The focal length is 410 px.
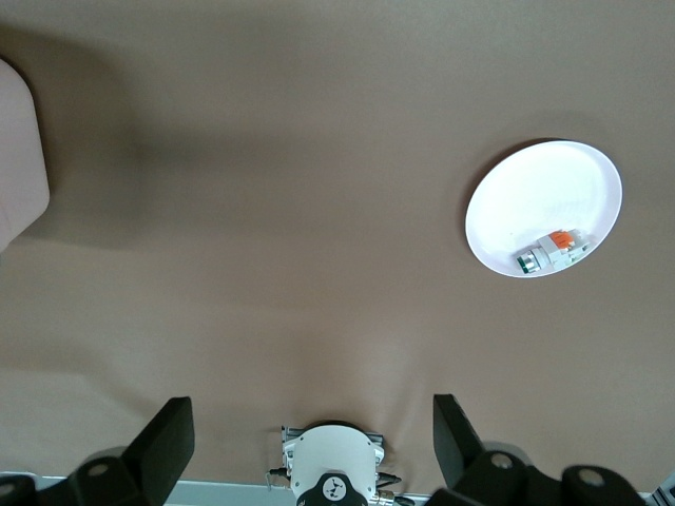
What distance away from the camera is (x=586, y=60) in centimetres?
42.4

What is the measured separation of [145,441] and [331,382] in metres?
0.596

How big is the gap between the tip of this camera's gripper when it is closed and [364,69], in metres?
0.373

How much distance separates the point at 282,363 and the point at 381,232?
0.940 ft

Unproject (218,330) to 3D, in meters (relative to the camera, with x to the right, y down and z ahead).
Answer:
(-0.188, 0.118, 0.632)

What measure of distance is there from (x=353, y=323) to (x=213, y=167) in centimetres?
30.0

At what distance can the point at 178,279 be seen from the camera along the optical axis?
581 millimetres

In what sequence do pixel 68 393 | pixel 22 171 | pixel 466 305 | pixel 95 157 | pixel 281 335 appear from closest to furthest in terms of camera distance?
1. pixel 22 171
2. pixel 95 157
3. pixel 466 305
4. pixel 281 335
5. pixel 68 393

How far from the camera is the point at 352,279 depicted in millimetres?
576

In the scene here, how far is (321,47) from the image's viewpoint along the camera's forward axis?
422 millimetres

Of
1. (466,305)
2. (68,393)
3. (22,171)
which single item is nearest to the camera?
(22,171)

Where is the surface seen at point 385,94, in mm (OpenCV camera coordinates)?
(50, -175, 445)

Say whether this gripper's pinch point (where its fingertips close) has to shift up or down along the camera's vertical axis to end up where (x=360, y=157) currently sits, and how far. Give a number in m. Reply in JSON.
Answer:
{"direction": "up", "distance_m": 0.175}

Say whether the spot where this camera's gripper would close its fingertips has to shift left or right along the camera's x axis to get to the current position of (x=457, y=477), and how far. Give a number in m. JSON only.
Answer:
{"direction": "right", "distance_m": 0.044}

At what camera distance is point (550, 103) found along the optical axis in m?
0.447

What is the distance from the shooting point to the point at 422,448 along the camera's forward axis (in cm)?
78.7

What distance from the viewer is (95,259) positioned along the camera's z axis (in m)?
0.566

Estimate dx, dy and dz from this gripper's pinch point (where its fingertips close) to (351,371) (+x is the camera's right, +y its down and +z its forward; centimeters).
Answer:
(3.0, 13.4, 51.1)

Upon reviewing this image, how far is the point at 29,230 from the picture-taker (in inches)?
21.34

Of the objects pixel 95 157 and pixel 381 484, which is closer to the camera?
pixel 95 157

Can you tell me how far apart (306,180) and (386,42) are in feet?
0.577

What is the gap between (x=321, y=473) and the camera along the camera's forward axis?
674mm

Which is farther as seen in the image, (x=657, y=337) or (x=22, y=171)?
(x=657, y=337)

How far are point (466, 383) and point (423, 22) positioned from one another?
0.545 metres

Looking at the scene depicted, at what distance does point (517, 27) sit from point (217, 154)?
351mm

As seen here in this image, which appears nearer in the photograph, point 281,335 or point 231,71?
point 231,71

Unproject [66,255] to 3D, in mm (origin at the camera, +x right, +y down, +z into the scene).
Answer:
(-380, 1, 562)
